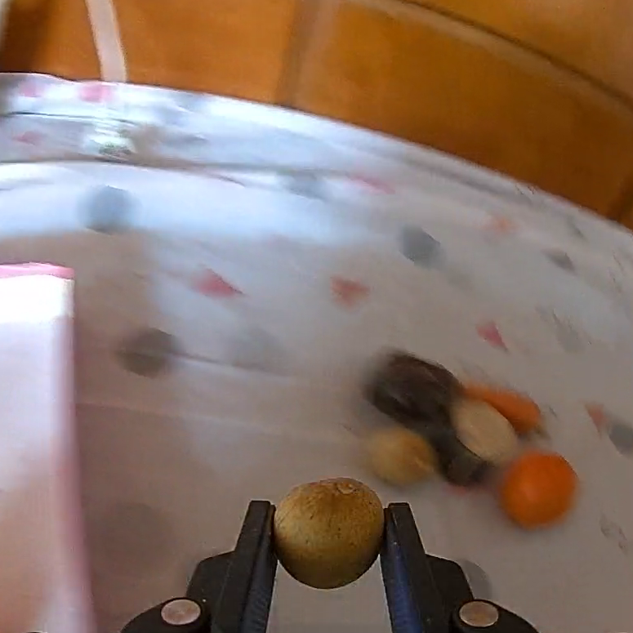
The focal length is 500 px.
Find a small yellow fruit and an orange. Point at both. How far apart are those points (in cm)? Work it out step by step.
Small yellow fruit: pixel (332, 521), depth ~ 10.2 cm
Orange: pixel (536, 495), depth ~ 21.4 cm
Difference in the image plane ~ 9.8 cm
Depth difference = 21.4 - 10.2 = 11.2 cm
Straight-line distance = sqrt(difference in the image plane**2 + depth difference**2) = sqrt(9.8**2 + 11.2**2) = 14.9 cm
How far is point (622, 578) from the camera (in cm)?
22.4
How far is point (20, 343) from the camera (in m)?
0.20
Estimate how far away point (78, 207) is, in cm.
26.5
